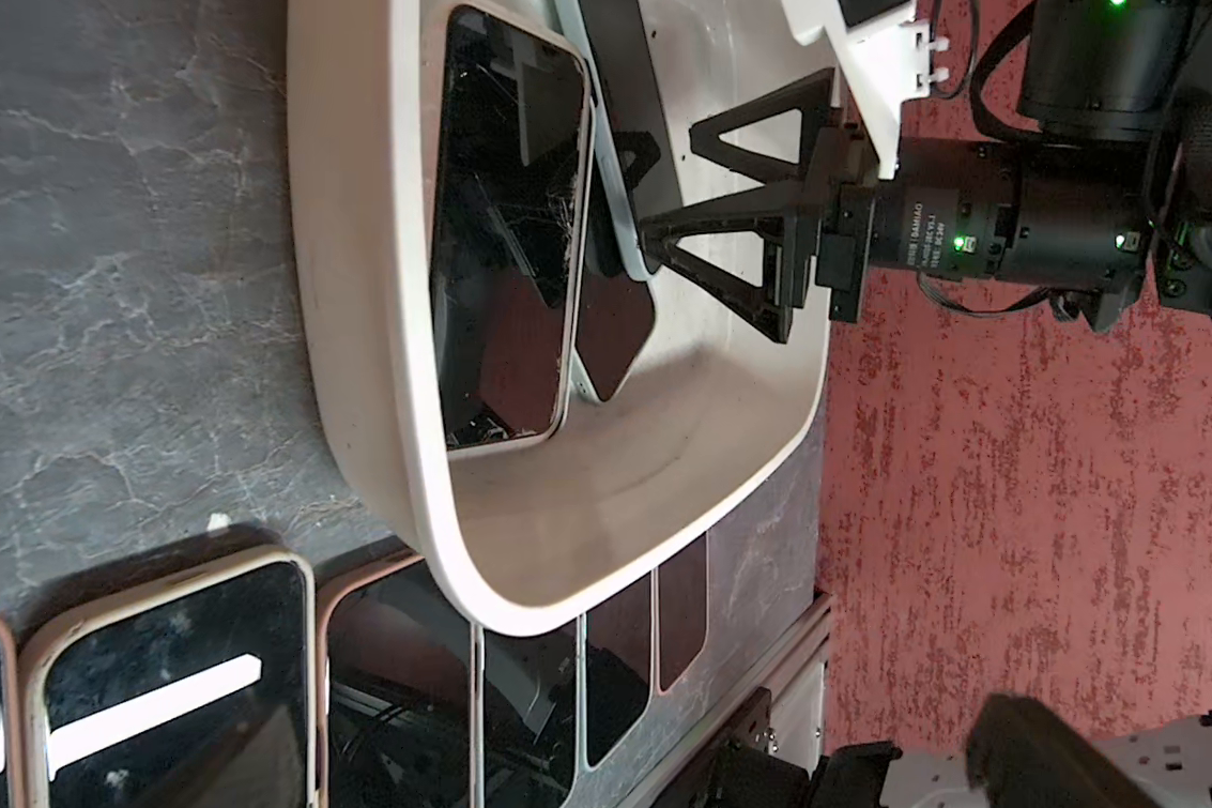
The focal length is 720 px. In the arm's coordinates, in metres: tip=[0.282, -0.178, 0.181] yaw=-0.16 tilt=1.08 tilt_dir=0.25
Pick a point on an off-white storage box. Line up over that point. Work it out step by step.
Off-white storage box: at (341, 270)
Where the gripper would land: (51, 507)
Gap right in the image ≈ 0.047 m
Gap up in the image ≈ 0.054 m
Image right, in the arm's axes = (cos(yaw), sin(yaw)) = (cos(-0.16), sin(-0.16)) = (0.987, -0.159)
Image up, in the arm's axes = (-sin(yaw), cos(yaw)) = (0.159, 0.987)
Move = gap right × image right + gap up × image up = 0.047 × (0.987, -0.159) + 0.054 × (0.159, 0.987) = (0.055, 0.046) m
Goal = tip + move = (0.282, -0.178) + (0.055, 0.046) = (0.337, -0.132) m
Length of the move = √(0.055² + 0.046²) = 0.072 m
Lined up before the move (within 0.02 m)? 0.072 ≥ 0.02, so no
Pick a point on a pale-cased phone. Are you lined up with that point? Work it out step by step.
Pale-cased phone: at (616, 37)
Where the gripper would land: (51, 507)
Gap right in the image ≈ 0.234 m
Gap up in the image ≈ 0.155 m
Image right, in the arm's axes = (cos(yaw), sin(yaw)) = (cos(-0.16), sin(-0.16)) = (0.987, -0.159)
Image up, in the arm's axes = (-sin(yaw), cos(yaw)) = (0.159, 0.987)
Move = gap right × image right + gap up × image up = 0.234 × (0.987, -0.159) + 0.155 × (0.159, 0.987) = (0.256, 0.116) m
Goal = tip + move = (0.282, -0.178) + (0.256, 0.116) = (0.538, -0.062) m
Length of the move = √(0.256² + 0.116²) = 0.281 m
Lined up (within 0.02 m)? 0.281 ≥ 0.02, so no
